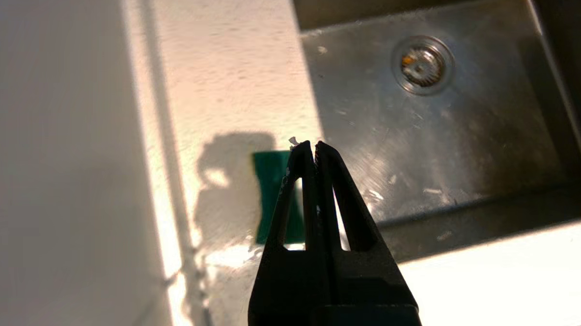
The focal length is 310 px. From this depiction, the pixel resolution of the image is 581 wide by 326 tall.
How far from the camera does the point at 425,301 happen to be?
30.4 cm

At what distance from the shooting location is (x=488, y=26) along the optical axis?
574 millimetres

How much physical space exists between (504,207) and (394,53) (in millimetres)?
311

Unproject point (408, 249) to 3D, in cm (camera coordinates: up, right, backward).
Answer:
(-9.6, 12.9, -34.7)

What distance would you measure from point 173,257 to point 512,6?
2.288ft

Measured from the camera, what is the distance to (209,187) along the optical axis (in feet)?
1.05

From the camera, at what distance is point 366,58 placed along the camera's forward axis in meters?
0.57

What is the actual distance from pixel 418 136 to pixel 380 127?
2.57 inches

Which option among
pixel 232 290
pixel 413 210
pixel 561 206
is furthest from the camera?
pixel 413 210

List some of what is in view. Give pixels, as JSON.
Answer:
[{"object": "green-and-yellow sponge", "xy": [269, 191]}]

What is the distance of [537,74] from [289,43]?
0.49 metres

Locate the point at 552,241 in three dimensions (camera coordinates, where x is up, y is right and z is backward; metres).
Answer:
(-0.079, 0.262, -0.315)

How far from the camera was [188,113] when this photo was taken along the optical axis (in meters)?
0.34

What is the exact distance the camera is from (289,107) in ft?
1.09

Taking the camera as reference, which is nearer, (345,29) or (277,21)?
(277,21)

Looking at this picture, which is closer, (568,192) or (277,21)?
(277,21)

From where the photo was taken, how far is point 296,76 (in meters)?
0.34

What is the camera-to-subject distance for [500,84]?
55.8cm
